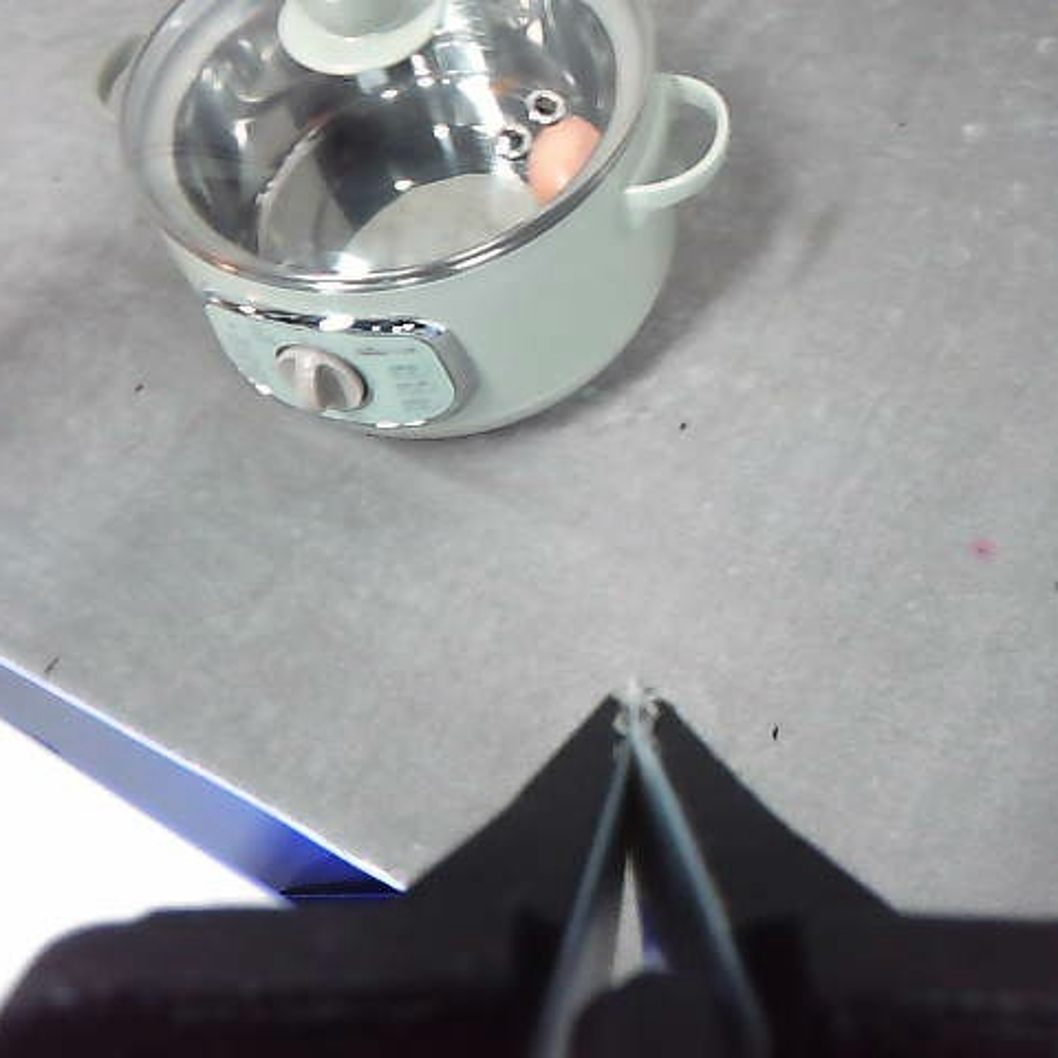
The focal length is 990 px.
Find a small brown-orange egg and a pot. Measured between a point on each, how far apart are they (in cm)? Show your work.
Small brown-orange egg: at (565, 144), depth ≈ 49.8 cm
Pot: at (422, 230), depth ≈ 54.7 cm
Difference across the image ≈ 8.7 cm
Depth difference = 54.7 − 49.8 = 4.9 cm
Distance = √(difference across the image² + depth difference²) = √(8.7² + 4.9²) = 10.0 cm
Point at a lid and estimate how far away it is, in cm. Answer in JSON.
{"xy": [397, 175], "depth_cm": 55.0}
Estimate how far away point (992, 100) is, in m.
0.58
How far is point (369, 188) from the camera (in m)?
0.55
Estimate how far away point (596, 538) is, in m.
0.49
